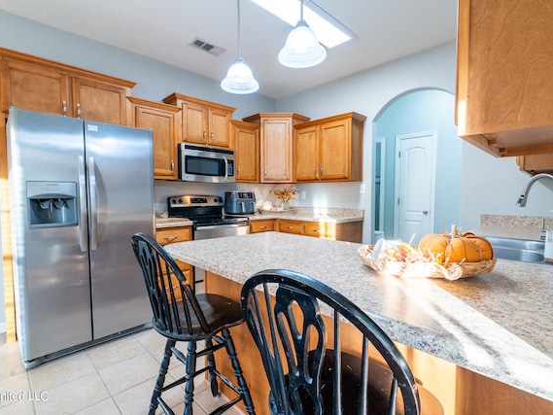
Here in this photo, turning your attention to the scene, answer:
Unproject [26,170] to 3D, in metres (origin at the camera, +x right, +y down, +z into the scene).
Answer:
(-1.67, -0.25, 1.86)

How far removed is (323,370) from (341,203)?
3211 mm

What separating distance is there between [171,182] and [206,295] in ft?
7.57

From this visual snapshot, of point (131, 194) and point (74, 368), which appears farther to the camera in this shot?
point (131, 194)

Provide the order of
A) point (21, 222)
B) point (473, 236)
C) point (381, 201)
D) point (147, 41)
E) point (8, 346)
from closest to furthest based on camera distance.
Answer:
point (473, 236)
point (21, 222)
point (8, 346)
point (147, 41)
point (381, 201)

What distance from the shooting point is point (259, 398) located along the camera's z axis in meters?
1.38

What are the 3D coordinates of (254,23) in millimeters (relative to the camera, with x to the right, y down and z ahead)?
(-203, -1654, 2523)

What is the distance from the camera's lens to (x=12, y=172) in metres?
1.90

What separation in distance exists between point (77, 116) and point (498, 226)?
385cm

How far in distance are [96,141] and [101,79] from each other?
30.6 inches

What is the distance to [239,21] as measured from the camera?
2.42 meters

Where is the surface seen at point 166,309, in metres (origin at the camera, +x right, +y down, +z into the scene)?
(-0.44, 0.41, 1.12)

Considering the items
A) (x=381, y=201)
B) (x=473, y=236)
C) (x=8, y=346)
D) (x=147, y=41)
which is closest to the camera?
(x=473, y=236)

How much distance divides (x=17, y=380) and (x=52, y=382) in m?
0.24

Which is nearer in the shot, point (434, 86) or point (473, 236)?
point (473, 236)

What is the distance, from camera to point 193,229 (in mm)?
2922

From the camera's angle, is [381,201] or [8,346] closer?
[8,346]

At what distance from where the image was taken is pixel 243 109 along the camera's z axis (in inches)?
164

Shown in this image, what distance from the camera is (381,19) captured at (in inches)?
98.4

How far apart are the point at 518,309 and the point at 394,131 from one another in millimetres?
4915

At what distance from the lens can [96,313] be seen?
2169mm

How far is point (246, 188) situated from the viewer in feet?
13.7

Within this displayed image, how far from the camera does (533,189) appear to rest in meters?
2.41
